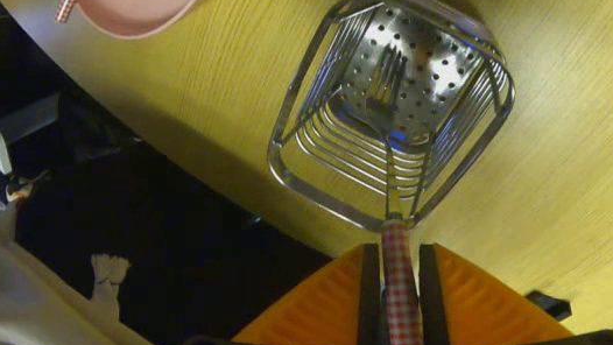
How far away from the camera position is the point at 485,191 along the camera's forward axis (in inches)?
9.33

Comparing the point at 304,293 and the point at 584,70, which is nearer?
the point at 304,293

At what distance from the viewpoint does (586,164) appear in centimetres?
19.8

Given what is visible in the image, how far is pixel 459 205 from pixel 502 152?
0.06 metres

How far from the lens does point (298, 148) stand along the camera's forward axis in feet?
0.93

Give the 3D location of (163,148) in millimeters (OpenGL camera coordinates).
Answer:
(-137, 20, -348)

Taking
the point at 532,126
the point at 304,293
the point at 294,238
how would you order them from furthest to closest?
the point at 294,238
the point at 532,126
the point at 304,293

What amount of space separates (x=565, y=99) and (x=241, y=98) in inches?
8.62

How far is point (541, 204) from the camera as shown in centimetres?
22.7

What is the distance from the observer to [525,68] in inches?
7.11

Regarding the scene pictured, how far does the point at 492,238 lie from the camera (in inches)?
10.18

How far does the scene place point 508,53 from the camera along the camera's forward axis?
0.18 metres

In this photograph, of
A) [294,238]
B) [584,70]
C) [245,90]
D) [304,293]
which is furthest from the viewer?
[294,238]

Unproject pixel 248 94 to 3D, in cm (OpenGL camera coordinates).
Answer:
(-4.3, 6.2, -26.9)

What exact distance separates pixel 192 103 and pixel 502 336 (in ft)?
0.92

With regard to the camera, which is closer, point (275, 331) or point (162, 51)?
point (275, 331)

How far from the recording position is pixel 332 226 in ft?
1.05

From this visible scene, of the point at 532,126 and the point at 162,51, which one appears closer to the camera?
the point at 532,126

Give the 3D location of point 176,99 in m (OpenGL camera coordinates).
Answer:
(-0.110, 0.063, -0.302)

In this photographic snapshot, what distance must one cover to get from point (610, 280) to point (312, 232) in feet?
0.89

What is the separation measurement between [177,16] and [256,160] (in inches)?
5.45

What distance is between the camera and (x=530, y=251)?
254mm

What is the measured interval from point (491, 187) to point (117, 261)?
313mm
